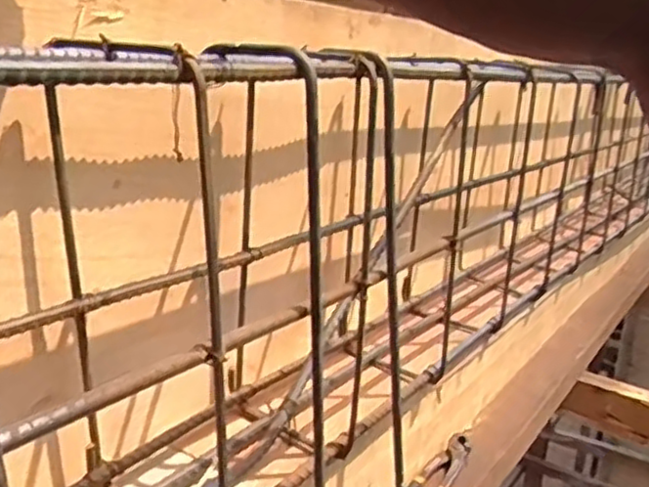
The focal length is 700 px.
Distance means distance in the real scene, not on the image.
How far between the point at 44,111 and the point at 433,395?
52.0 centimetres

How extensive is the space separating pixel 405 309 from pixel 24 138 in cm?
61.3

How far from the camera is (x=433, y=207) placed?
105.8cm

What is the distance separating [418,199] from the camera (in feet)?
3.043

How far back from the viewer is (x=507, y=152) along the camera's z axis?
123.0 centimetres

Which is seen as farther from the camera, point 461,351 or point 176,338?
point 461,351

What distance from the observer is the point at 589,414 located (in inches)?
47.18

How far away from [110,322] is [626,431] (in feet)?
3.089

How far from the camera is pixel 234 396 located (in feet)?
2.252

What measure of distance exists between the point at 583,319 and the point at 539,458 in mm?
1490

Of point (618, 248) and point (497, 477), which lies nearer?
point (497, 477)

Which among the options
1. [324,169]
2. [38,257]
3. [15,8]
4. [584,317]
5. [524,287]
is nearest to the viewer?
[15,8]

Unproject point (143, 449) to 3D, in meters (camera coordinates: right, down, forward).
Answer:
(-0.153, 0.174, 0.596)

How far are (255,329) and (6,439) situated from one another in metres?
0.178

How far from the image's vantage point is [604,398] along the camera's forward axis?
117.9 cm

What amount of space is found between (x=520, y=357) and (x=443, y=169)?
0.318 m

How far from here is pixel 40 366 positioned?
53.2 cm

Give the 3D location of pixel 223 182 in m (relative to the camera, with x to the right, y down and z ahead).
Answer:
(-0.094, -0.057, 0.653)

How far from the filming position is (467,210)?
1170 millimetres

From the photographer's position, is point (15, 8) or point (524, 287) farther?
point (524, 287)

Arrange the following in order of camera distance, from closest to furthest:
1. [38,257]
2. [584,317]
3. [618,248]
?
1. [38,257]
2. [584,317]
3. [618,248]

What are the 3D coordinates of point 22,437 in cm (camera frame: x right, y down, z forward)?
(-14.3, 9.2, 33.7)

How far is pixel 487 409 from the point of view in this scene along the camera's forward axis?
0.966 m
